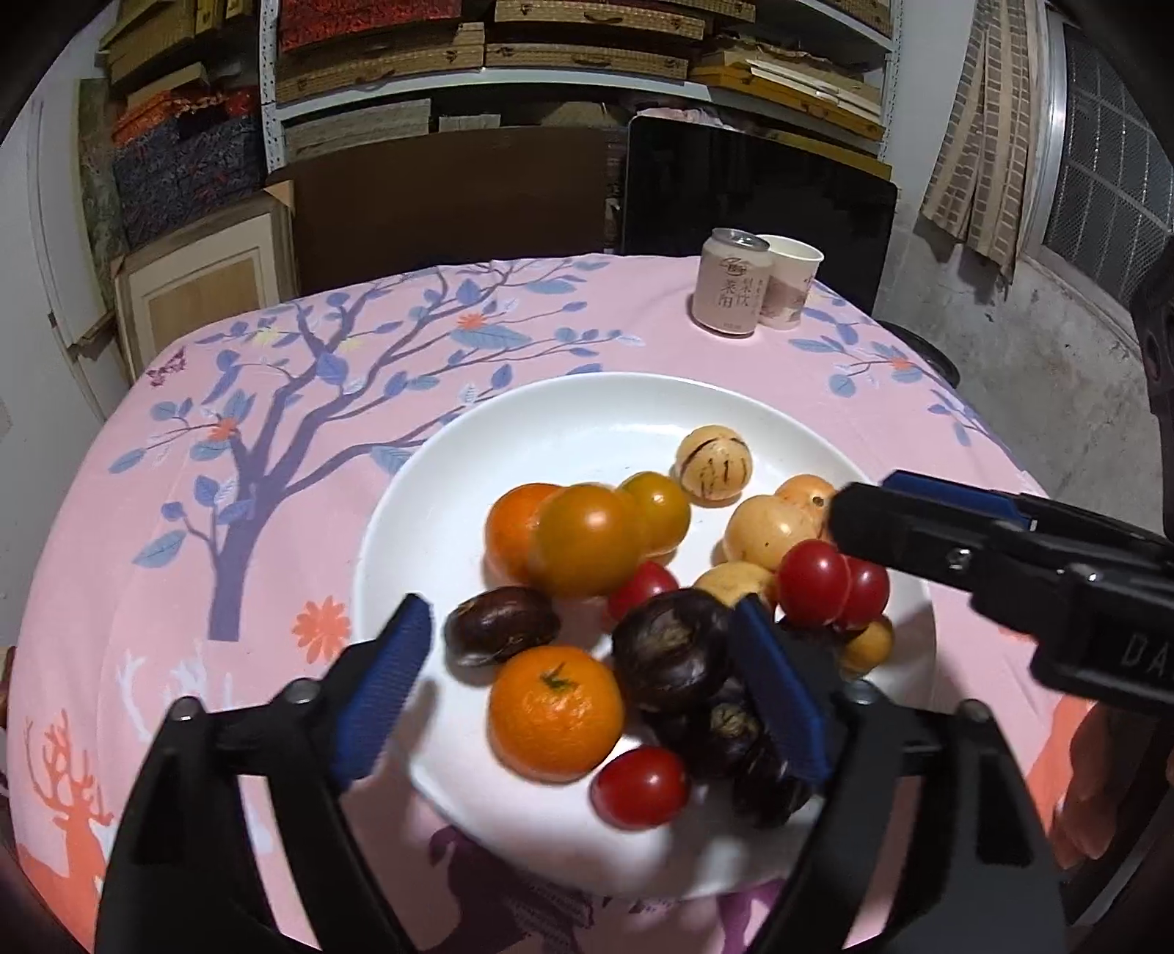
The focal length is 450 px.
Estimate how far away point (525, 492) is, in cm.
17.7
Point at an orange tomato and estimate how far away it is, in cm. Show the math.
Pixel: (588, 534)
Endpoints: (531, 540), (643, 540)
Apparent size = 643 - 531 = 112 px
Real size: about 4.0 cm
Distance from the camera = focal length * real size / apparent size = 450 * 4.0 / 112 = 16.1 cm
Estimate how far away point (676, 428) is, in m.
0.264
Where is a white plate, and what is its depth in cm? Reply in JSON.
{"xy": [605, 428], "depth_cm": 25.9}
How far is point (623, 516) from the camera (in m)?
0.158
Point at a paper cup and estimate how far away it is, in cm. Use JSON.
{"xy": [797, 260], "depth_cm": 34.8}
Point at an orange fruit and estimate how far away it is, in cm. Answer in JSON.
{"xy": [556, 707], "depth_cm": 12.3}
